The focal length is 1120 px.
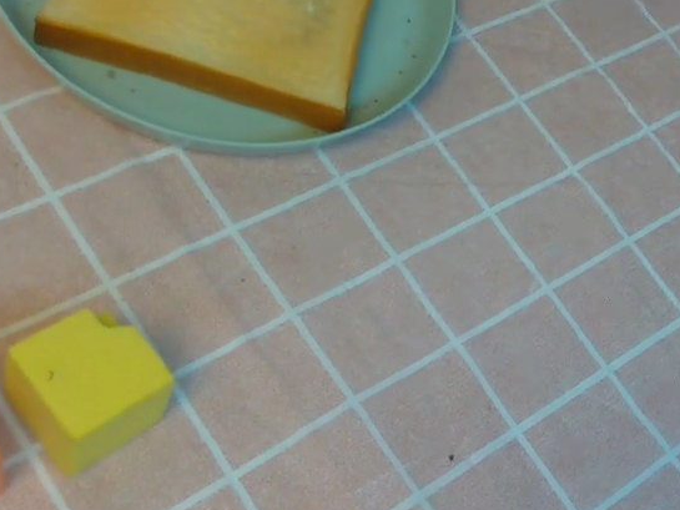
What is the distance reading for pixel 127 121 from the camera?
1.373 feet

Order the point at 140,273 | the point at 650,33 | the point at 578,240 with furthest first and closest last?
the point at 650,33, the point at 578,240, the point at 140,273

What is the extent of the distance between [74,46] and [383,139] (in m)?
0.12

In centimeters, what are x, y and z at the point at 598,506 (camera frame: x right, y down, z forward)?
(9.3, 9.1, 40.4)

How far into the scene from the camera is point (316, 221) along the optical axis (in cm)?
43.3

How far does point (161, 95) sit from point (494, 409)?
174 millimetres

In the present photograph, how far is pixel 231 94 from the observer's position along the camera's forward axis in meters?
0.44

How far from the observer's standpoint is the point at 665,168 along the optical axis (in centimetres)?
48.5

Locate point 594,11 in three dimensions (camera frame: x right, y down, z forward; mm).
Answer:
(120, -116, 521)

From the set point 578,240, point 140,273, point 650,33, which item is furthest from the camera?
point 650,33

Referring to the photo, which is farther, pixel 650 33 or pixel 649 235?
pixel 650 33

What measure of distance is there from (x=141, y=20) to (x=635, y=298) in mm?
222

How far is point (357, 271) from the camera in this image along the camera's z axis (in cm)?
42.7

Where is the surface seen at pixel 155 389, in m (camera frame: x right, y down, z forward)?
(-0.055, 0.040, 0.354)

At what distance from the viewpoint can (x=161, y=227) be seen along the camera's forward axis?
1.372 ft

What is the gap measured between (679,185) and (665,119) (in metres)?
0.04

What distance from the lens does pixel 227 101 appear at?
44.6 cm

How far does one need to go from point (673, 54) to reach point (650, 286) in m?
0.13

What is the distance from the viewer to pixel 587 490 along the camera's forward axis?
1.331 ft

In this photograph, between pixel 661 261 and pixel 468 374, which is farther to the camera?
pixel 661 261

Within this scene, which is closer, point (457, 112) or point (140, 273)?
point (140, 273)

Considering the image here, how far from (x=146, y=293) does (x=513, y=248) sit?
0.14m

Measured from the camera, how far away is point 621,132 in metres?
0.49
